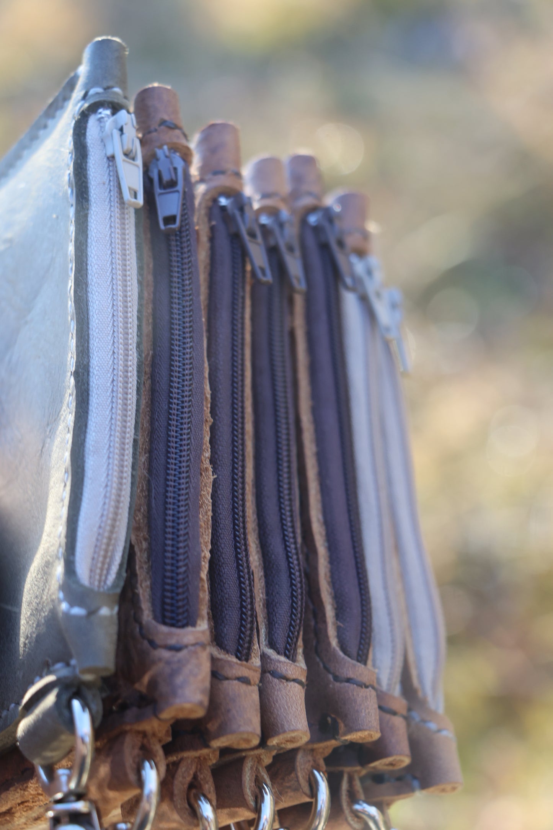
**Give me the width of the brown leather loop at pixel [160, 122], please.**
1 centimeter or so.

**I'd like to know the distance between the metal key ring at pixel [80, 761] and the zipper at pixel [108, 355].**
Close to 8 centimeters.

**Along whichever side is longest, how long is the zipper at pixel [108, 355]?**
It measures roughly 9 centimeters.

**What's the camera depth reading for the brown leather loop at pixel [160, 122]?**
Its depth is about 26 centimeters.

